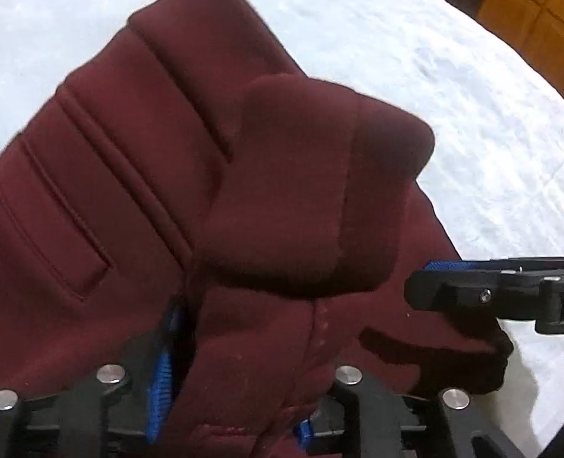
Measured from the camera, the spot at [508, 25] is 126 cm away.
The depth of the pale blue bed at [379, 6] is 56 cm.
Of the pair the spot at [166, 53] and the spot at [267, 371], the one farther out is the spot at [166, 53].
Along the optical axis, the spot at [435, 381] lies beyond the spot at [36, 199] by 8 cm.
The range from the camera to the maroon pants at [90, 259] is 12 cm.
